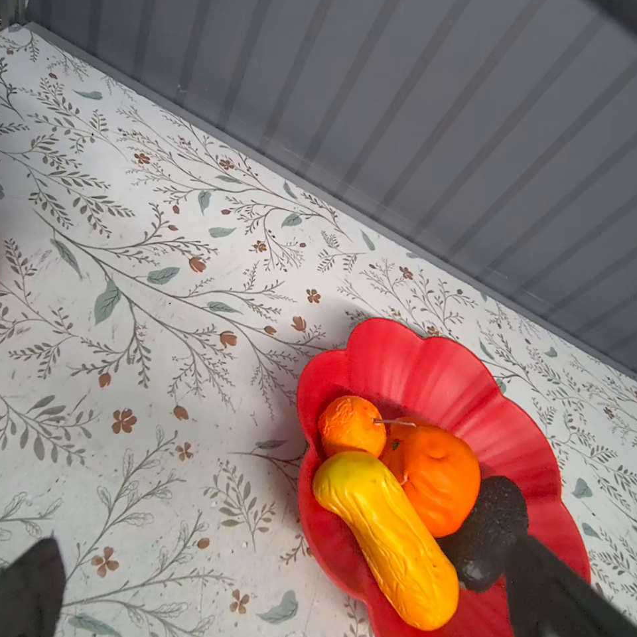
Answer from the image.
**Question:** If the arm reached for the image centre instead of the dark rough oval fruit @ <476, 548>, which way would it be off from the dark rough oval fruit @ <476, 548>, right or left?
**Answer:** left

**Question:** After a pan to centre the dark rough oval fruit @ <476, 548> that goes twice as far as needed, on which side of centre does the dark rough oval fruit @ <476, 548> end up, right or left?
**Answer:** left

